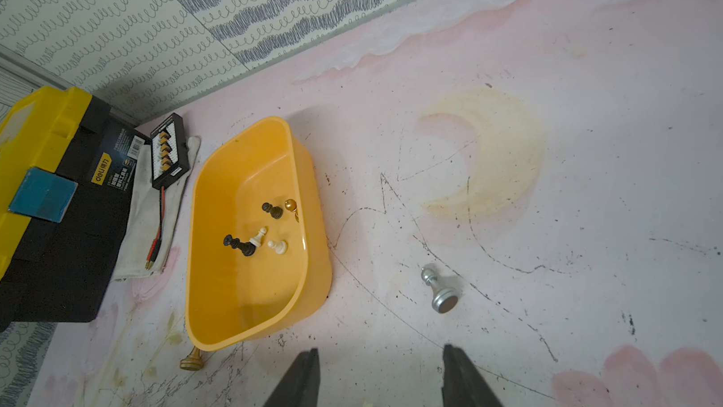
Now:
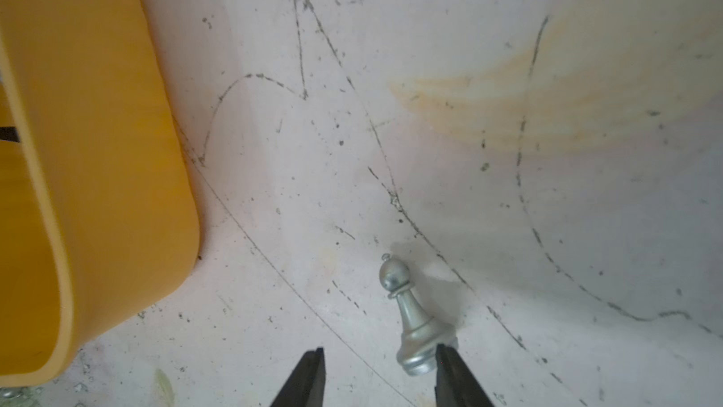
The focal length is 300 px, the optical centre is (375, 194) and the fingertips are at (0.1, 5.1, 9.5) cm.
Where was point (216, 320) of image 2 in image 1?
[333, 333]
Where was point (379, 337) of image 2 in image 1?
[424, 315]
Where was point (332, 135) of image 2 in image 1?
[397, 225]
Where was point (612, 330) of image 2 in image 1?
[521, 280]
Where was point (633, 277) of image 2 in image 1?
[521, 256]
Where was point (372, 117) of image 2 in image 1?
[413, 216]
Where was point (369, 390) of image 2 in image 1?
[421, 349]
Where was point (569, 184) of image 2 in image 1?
[489, 226]
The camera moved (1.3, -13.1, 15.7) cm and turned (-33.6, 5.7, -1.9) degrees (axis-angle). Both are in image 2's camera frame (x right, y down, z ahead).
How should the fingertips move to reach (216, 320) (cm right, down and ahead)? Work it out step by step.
Same point in image 1: (333, 333)
Lens distortion: small
With the camera's turn undone = (333, 333) rotated by (33.6, -5.7, 1.9) degrees = (305, 147)
Disparity in y = 147 − 320 = -173 px
Pixels from centre = 147 − 194 = -47 px
Depth = (focal length × move down − pixels from centre × move ahead) / disparity = (300 × (-13.1) − (-47) × 15.7) / (-173) = (-3930 − (-737.9)) / (-173) = -3192.1 / (-173) = 18.5 cm
Right of the camera ≈ -9.8 cm
Down from the camera ≈ 7.2 cm
Offset = (right, down, depth) − fingertips = (-9.8, 7.2, 18.5) − (0.1, 5.1, 9.5) = (-9.9, 2.1, 9.0) cm
Between the fingers? no
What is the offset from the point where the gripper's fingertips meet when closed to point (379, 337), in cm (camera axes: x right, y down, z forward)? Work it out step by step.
Same point in image 1: (424, 315)
Lens distortion: small
With the camera's turn undone = (424, 315) rotated by (33.6, -5.7, 1.9) degrees = (390, 133)
Disparity in y = 133 − 337 = -204 px
Pixels from centre = 133 − 194 = -61 px
Depth = (focal length × move down − pixels from centre × move ahead) / disparity = (300 × (-13.1) − (-61) × 15.7) / (-204) = (-3930 − (-957.7)) / (-204) = -2972.3 / (-204) = 14.6 cm
Right of the camera ≈ 0.2 cm
Down from the camera ≈ 6.5 cm
Offset = (right, down, depth) − fingertips = (0.2, 6.5, 14.6) − (0.1, 5.1, 9.5) = (0.1, 1.4, 5.1) cm
Between the fingers? no
